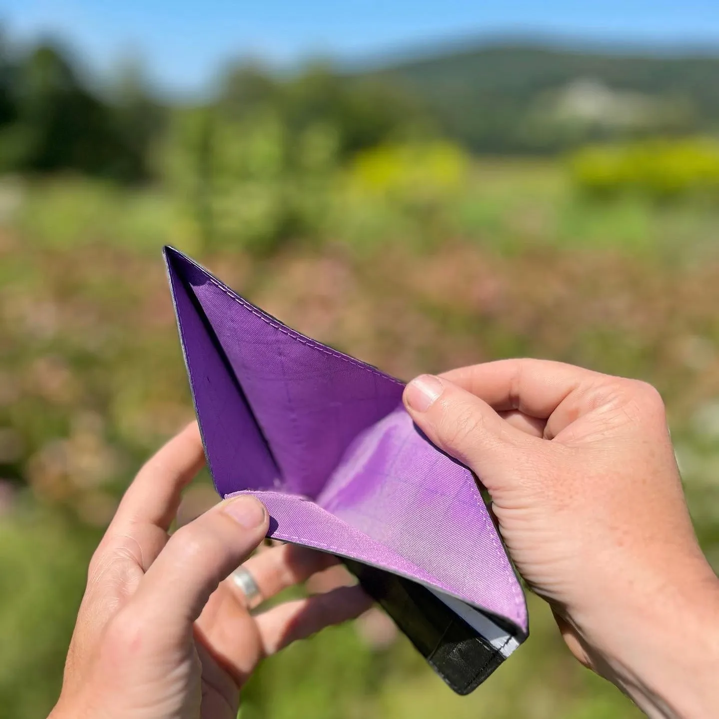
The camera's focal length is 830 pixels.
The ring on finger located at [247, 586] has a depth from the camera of 35.0 centimeters.
